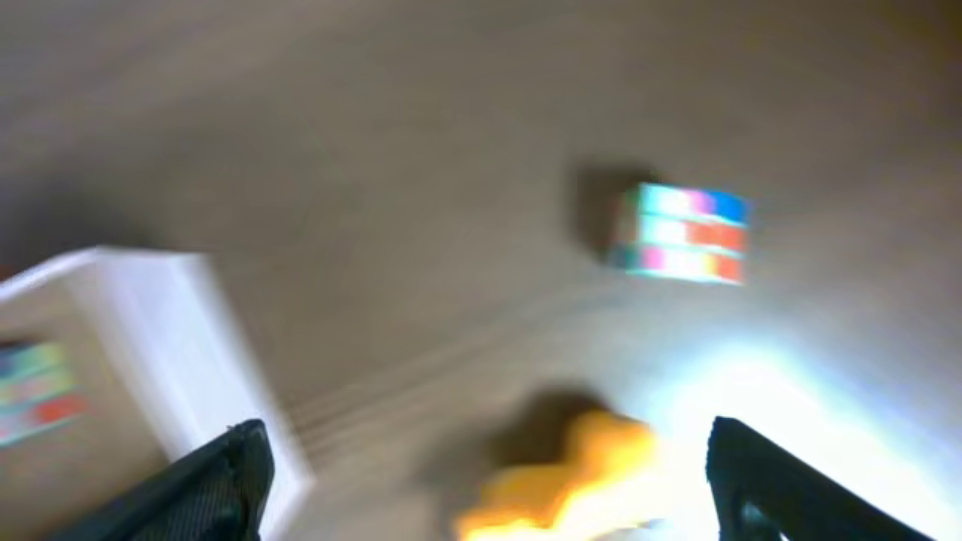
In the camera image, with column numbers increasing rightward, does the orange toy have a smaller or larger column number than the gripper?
Larger

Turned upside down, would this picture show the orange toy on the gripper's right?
No

